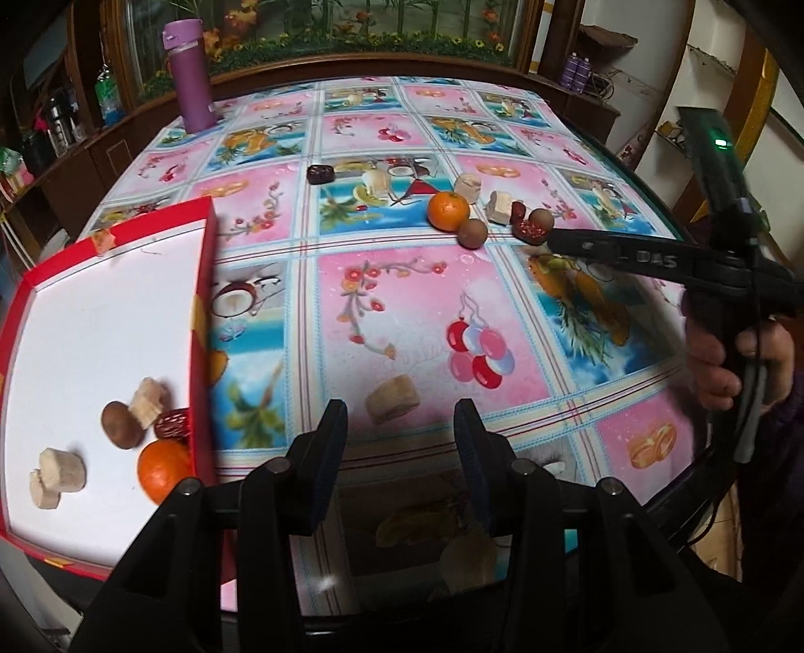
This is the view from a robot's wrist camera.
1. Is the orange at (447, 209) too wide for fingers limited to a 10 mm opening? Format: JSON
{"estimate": true}
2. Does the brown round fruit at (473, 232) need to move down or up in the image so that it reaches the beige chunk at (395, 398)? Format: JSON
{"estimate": "down"}
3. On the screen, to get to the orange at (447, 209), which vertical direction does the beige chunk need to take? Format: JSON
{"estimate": "up"}
